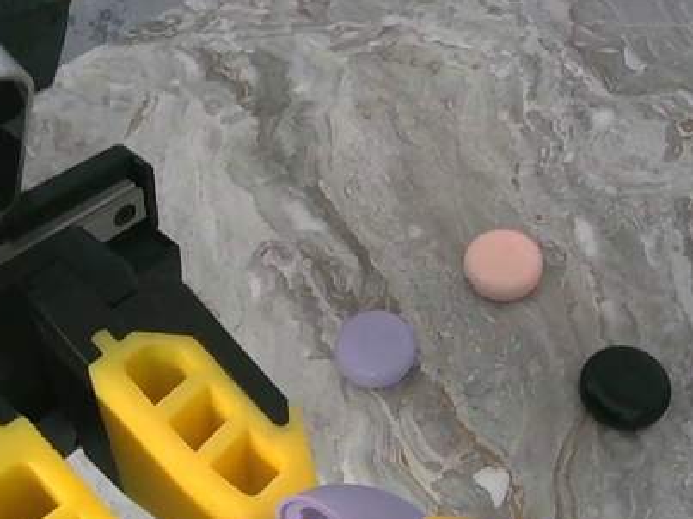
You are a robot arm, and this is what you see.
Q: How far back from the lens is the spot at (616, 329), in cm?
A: 40.5 centimeters
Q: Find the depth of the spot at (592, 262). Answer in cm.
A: 43.4 centimeters
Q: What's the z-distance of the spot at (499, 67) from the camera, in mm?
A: 547 millimeters
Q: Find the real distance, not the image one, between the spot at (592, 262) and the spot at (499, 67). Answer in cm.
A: 19.6 centimeters
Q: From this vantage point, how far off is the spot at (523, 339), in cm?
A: 41.0 centimeters
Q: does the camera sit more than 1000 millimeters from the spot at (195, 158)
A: no
